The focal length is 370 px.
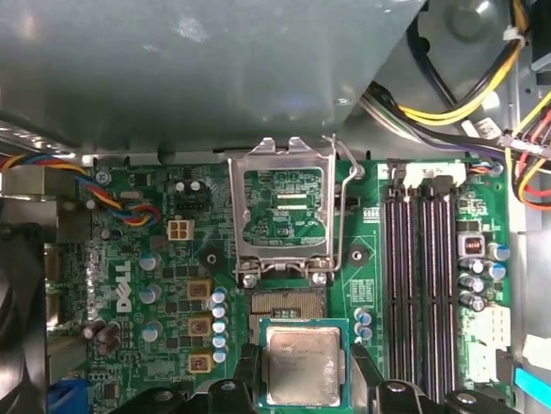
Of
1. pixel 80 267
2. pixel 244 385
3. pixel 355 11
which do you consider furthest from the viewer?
pixel 80 267

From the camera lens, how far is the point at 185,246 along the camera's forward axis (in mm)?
193

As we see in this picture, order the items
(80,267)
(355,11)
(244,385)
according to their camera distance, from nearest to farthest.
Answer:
(355,11), (244,385), (80,267)

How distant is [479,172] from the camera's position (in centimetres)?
18.5

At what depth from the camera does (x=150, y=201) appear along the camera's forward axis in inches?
7.61

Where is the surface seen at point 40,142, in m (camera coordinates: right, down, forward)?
(-0.110, -0.030, 0.174)

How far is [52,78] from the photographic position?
10.4 centimetres

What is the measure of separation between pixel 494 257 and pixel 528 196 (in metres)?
0.04

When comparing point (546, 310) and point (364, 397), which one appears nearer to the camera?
point (364, 397)

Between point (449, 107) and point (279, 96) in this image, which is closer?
point (279, 96)

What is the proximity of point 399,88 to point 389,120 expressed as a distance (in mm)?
33

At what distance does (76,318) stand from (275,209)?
0.388ft

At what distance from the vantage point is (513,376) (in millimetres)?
170

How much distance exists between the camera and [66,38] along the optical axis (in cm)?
8.2

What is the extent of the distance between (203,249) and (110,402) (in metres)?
0.09

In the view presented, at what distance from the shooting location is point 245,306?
19.0 cm

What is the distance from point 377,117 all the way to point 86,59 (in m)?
0.14

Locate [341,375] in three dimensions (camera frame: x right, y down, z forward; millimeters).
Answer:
(28, 70, 152)

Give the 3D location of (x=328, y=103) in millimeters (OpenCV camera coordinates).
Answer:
(19, -36, 132)

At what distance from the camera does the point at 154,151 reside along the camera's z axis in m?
0.20

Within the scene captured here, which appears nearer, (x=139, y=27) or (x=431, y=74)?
(x=139, y=27)

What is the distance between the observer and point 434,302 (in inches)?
7.33
